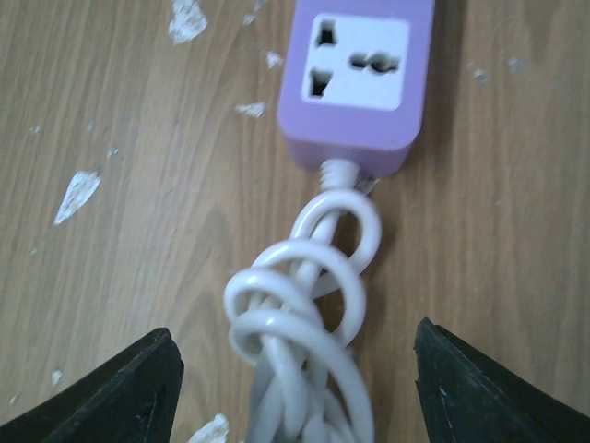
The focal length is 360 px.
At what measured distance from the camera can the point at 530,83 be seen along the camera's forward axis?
0.487ft

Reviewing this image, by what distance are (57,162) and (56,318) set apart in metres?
0.070

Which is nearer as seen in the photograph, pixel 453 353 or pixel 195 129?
pixel 453 353

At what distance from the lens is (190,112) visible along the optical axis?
6.37 inches

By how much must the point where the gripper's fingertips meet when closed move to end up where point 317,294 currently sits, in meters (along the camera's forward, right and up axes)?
(0.044, 0.008, 0.005)

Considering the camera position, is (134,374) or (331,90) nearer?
(134,374)

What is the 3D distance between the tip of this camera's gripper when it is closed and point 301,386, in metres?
0.022

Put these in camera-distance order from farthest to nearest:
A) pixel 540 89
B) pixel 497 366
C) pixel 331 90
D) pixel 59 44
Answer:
pixel 59 44 → pixel 540 89 → pixel 331 90 → pixel 497 366

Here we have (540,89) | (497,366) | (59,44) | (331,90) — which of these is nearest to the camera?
(497,366)

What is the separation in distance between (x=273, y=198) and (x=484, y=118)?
9.4 cm

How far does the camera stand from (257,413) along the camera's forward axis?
11.1cm

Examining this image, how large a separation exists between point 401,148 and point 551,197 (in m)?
0.071

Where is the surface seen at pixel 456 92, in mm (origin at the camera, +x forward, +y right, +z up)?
(151, 68, 55)

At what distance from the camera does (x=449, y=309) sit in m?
0.138

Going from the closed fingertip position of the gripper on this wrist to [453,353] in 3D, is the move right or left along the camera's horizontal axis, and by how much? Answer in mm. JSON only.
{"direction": "right", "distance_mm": 33}

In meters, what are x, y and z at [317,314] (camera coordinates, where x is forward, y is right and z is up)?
(0.118, 0.007, -0.030)

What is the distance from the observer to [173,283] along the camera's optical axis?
151 millimetres

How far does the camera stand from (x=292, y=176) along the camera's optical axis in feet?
0.500

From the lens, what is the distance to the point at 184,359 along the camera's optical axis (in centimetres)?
14.5

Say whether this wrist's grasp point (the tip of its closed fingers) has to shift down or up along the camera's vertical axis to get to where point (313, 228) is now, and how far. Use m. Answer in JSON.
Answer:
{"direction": "up", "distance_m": 0.031}

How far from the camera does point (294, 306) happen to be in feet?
0.382

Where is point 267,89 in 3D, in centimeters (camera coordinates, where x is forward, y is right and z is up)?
(16.0, -1.3, 5.9)

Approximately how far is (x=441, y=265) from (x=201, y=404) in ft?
0.359

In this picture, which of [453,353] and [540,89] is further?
[540,89]

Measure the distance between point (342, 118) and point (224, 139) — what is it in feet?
0.194

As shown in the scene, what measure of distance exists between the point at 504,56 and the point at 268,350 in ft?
0.497

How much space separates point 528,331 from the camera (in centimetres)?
13.4
